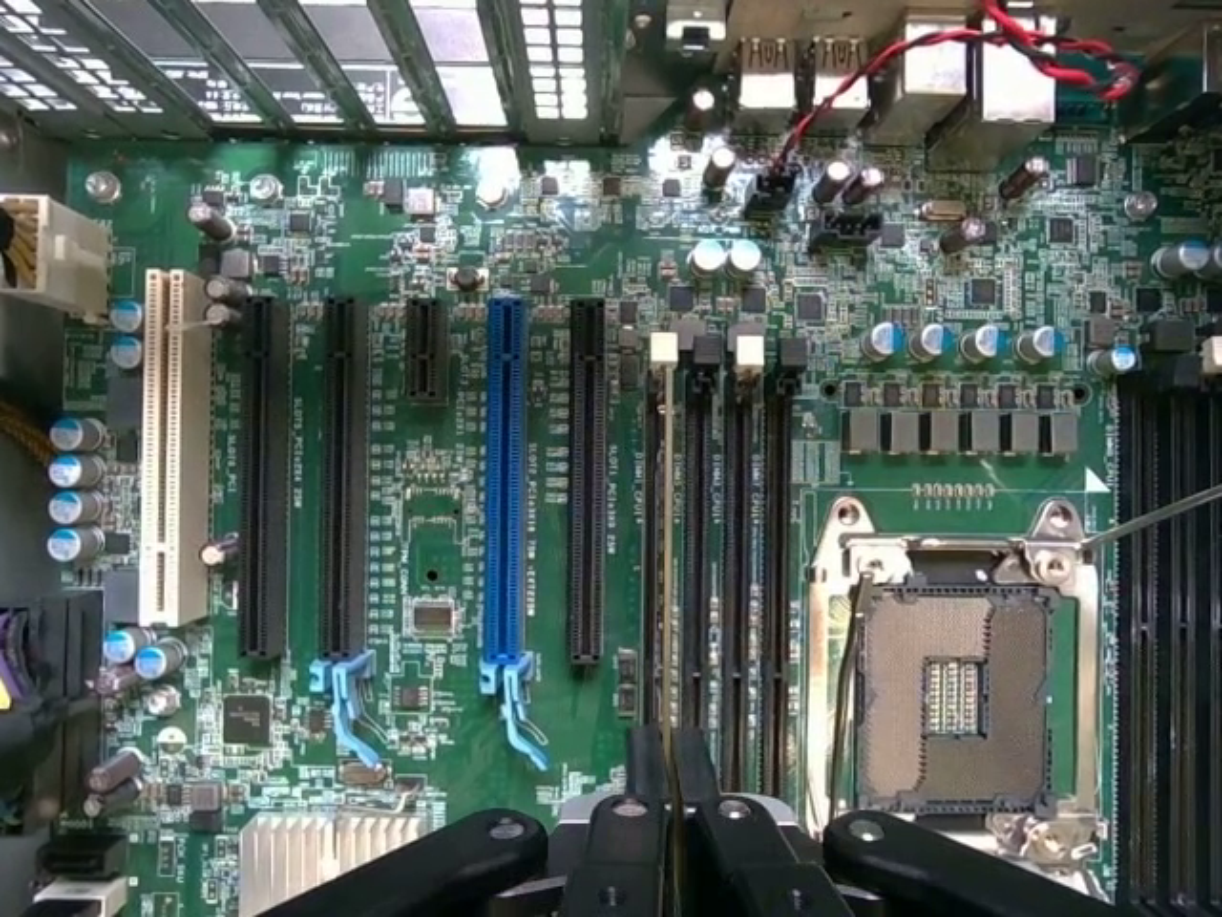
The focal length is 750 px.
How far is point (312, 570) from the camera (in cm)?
19.4
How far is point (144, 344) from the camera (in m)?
0.19
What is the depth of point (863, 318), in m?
0.20
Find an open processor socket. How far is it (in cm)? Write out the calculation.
Position in the image: (949, 696)
Endpoints: (949, 813), (954, 588)
Size in pixels = √((954 − 949)² + (813 − 588)²) = 225 px
Real size ≈ 5.8 cm
Distance from the camera = focal length × real size / size in pixels = 750 × 5.8 / 225 = 19.3 cm
